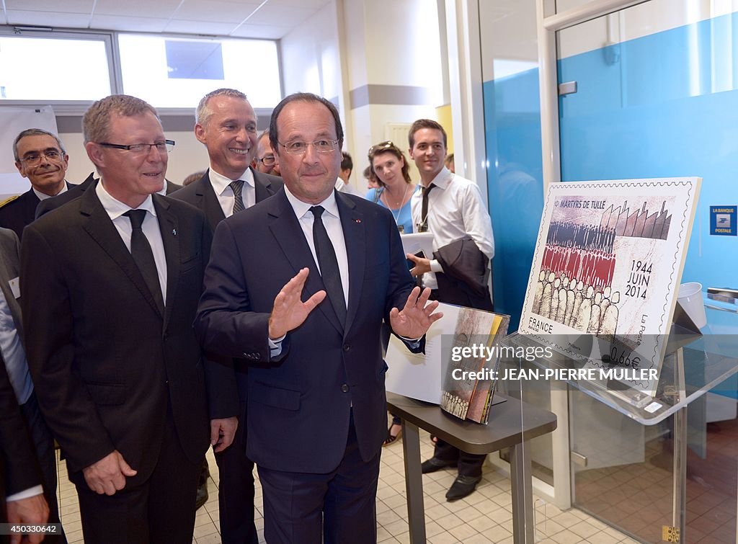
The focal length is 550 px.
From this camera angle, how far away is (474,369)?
1658 millimetres

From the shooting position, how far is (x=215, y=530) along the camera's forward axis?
261 centimetres

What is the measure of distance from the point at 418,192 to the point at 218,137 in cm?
127

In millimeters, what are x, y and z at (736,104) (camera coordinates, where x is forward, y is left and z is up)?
(1824, -1222, 555)

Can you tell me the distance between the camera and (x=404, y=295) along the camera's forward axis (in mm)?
1585

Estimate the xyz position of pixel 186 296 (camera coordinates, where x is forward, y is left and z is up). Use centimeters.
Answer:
(160, 53, -7)

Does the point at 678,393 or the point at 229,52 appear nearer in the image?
the point at 678,393

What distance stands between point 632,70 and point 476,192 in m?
0.85

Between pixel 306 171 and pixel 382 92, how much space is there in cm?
437

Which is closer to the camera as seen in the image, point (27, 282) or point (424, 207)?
point (27, 282)

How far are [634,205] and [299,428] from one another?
1024mm

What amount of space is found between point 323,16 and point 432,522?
5.14 metres

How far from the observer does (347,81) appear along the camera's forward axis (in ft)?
18.9

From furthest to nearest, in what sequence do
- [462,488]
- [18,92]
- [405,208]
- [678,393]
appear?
[18,92] → [405,208] → [462,488] → [678,393]

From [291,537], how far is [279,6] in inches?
219

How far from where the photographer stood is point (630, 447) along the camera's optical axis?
138cm

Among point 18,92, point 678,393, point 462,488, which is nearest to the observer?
point 678,393

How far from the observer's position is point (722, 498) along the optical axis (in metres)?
1.20

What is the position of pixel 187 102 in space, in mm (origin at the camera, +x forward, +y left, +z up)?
(6410, 2124, 1977)

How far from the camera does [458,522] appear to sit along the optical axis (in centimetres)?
249

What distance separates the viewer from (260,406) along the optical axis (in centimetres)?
148

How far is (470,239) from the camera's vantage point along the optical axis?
2.66 metres
